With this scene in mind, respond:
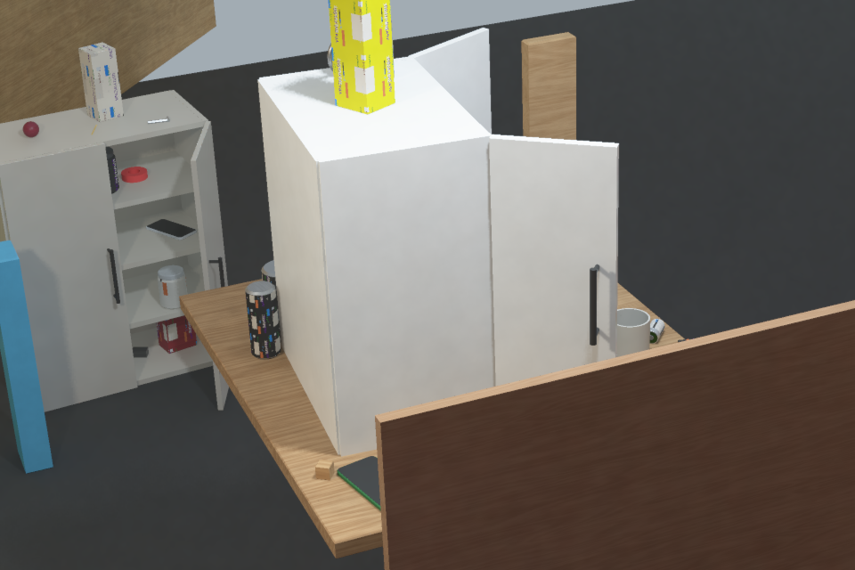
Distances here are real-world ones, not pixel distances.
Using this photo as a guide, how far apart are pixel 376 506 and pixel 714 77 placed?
181.64 inches

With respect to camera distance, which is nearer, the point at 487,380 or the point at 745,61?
the point at 487,380

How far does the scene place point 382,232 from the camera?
8.451 feet

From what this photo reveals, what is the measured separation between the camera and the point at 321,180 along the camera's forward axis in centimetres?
250.9

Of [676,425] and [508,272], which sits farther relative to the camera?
[508,272]

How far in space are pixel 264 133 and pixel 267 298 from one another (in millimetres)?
301

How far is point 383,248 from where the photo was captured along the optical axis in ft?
8.490

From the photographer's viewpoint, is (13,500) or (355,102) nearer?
(355,102)

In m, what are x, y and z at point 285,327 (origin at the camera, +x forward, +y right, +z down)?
(2.994, -0.251, 0.075)

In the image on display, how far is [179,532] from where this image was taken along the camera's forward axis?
4.108 meters

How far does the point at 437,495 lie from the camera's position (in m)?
2.196

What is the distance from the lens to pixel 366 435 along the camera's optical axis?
2.719m

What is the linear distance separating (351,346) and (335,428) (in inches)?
6.07

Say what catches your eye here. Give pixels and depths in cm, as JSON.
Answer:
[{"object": "can", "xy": [263, 320], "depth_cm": 298.4}]

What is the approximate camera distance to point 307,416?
2.839m

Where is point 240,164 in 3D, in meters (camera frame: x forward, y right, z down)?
(6.237, -0.686, -0.444)

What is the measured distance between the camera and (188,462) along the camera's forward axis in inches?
172.92

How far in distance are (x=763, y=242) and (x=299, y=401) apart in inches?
113.74
